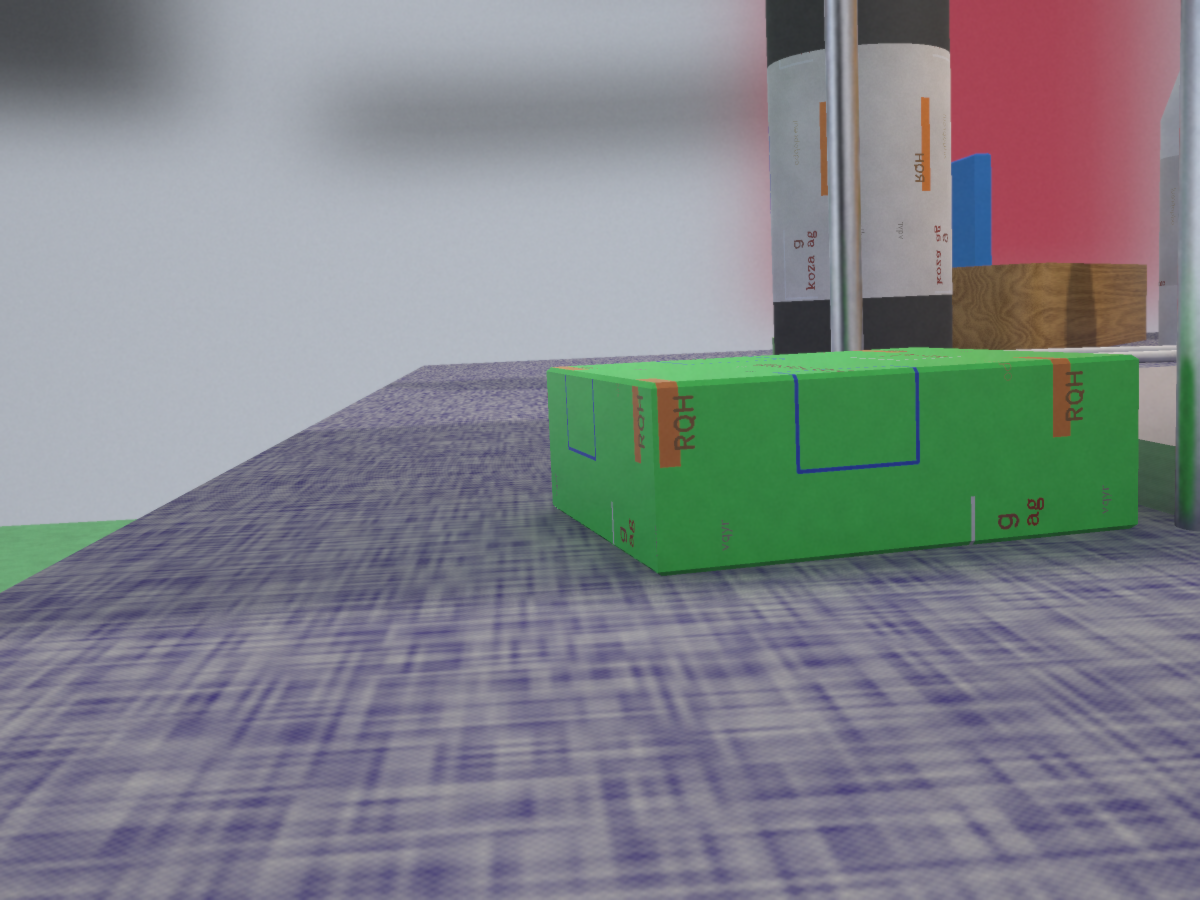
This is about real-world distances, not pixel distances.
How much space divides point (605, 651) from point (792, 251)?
0.468 m

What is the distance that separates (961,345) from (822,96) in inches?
9.59

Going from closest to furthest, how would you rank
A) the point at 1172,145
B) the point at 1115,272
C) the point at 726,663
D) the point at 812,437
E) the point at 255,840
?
the point at 255,840 < the point at 726,663 < the point at 812,437 < the point at 1172,145 < the point at 1115,272

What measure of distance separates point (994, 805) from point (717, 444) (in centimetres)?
8.9

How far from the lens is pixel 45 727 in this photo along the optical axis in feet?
0.394

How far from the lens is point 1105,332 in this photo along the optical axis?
82.6 centimetres

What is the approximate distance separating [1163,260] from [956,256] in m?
1.631

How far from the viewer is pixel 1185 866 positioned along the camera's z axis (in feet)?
0.267

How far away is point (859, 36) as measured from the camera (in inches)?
21.69

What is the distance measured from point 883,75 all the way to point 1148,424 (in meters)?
0.354

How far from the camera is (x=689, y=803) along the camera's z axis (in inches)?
3.74

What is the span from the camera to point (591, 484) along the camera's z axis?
0.688 ft

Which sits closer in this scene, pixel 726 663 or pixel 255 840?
pixel 255 840

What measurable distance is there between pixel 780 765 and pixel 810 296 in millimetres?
492

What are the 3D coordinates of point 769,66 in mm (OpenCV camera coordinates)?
(83, -188, 590)

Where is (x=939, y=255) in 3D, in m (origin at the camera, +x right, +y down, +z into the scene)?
(0.162, -0.093, 0.574)

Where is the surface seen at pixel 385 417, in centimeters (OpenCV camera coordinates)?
(-8.7, -1.3, 48.9)

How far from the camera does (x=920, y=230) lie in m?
0.565

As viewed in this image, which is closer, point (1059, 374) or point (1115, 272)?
point (1059, 374)

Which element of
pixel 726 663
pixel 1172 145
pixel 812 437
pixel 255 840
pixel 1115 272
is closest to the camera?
pixel 255 840

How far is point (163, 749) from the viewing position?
112 mm

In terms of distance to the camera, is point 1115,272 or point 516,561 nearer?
point 516,561

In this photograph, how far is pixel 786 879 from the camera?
0.268ft
